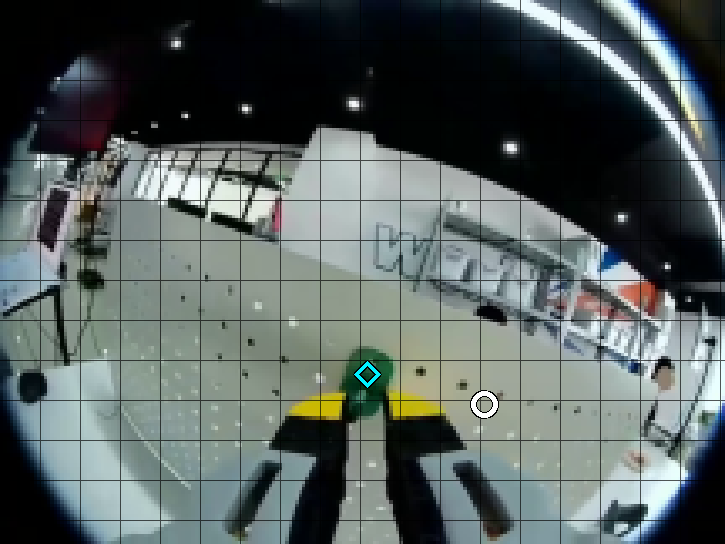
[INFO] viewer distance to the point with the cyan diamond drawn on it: 0.12m.
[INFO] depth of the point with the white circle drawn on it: 0.11m.
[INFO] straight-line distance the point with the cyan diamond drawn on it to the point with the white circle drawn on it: 0.07m.
